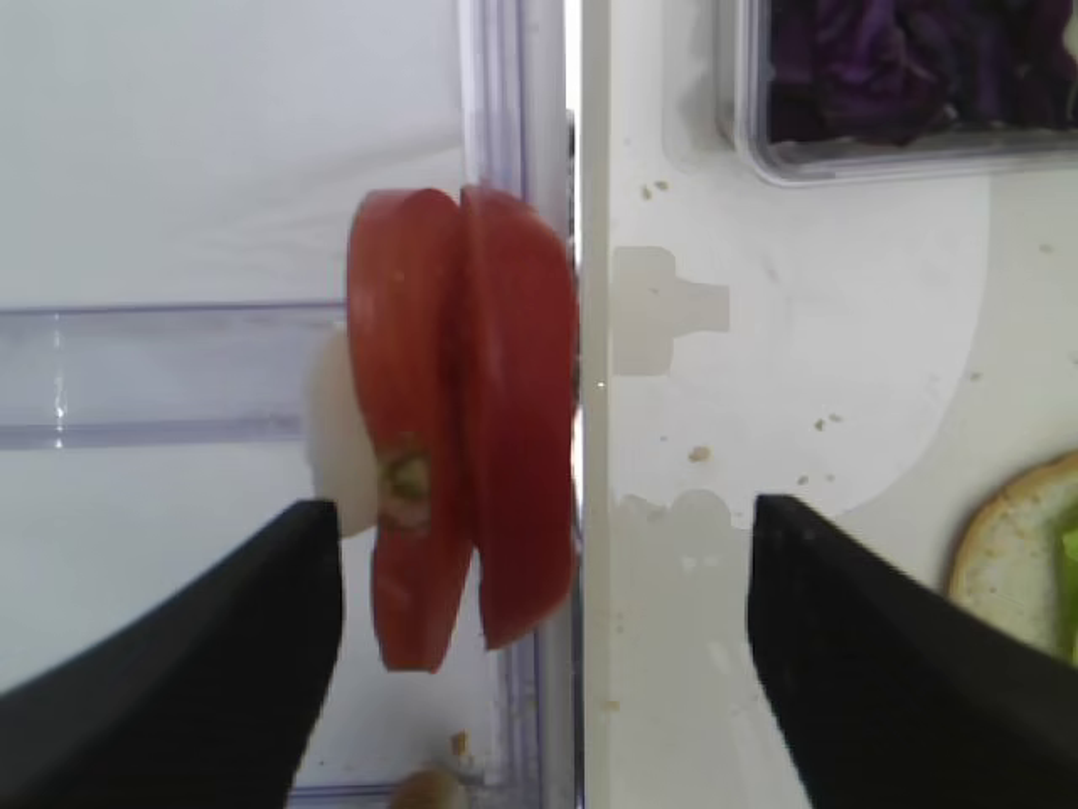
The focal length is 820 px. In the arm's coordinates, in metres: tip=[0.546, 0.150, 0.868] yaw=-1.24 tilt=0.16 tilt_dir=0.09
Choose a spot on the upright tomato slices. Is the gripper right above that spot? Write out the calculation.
Upright tomato slices: at (465, 423)
Where the gripper would land: (543, 516)
Error right in the picture ≈ -0.013 m
Error up in the picture ≈ 0.013 m
Picture right, in the arm's axes = (cos(yaw), sin(yaw)) = (cos(-1.24), sin(-1.24)) = (0.325, -0.946)
Picture up, in the arm's axes = (-sin(yaw), cos(yaw)) = (0.946, 0.325)
Move = error right × picture right + error up × picture up = -0.013 × (0.325, -0.946) + 0.013 × (0.946, 0.325) = (0.008, 0.017) m
New position = tip + move = (0.546, 0.150) + (0.008, 0.017) = (0.554, 0.167) m
Length of the move = √(0.008² + 0.017²) = 0.019 m
Lined up (within 0.02 m)? 0.019 < 0.02, so yes
